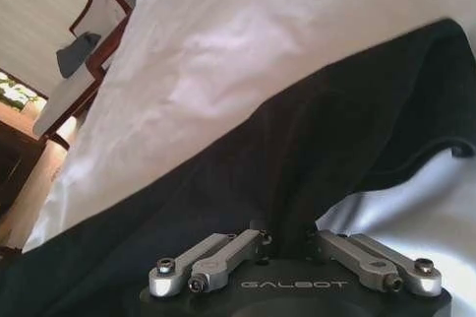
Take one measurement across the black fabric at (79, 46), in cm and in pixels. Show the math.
Actual span ≈ 44.9 cm
Edge pixels: (59, 67), (93, 33)
Span in pixels = √((93 − 59)² + (67 − 33)²) = 48 px
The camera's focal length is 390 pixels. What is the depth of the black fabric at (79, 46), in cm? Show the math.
Depth = focal length × actual span ÷ span in pixels = 390 × 44.9 ÷ 48 = 364.8 cm
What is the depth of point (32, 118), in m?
4.891
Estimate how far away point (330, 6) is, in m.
0.375
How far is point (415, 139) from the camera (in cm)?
19.7
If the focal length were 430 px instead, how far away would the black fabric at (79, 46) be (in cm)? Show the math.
Depth = focal length × actual span ÷ span in pixels = 430 × 44.9 ÷ 48 = 402.2 cm
